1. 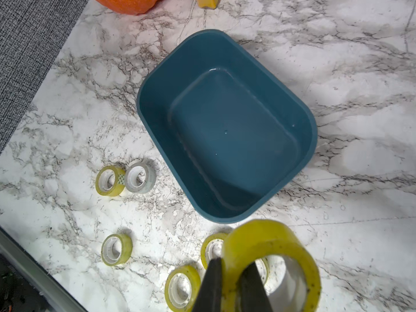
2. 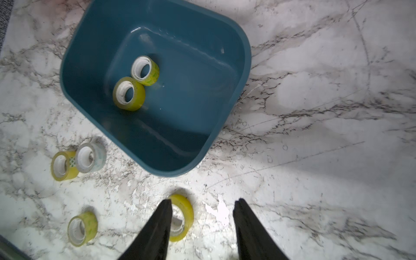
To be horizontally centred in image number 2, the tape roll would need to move right.
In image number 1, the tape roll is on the left.
